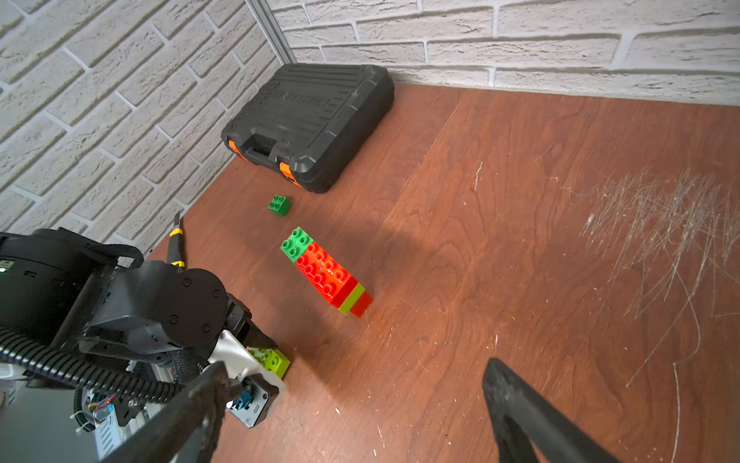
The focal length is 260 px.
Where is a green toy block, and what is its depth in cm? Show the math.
Position in the image: (294, 246)
Endpoints: (286, 255), (306, 233)
Apparent size = sqrt((306 - 286)^2 + (255 - 233)^2) = 30 px
True size ≈ 3.0 cm
Depth = focal length * true size / apparent size = 260 * 3.0 / 30 = 26.0 cm
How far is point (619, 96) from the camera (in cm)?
37.9
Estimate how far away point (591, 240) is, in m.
0.30
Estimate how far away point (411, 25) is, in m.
0.49
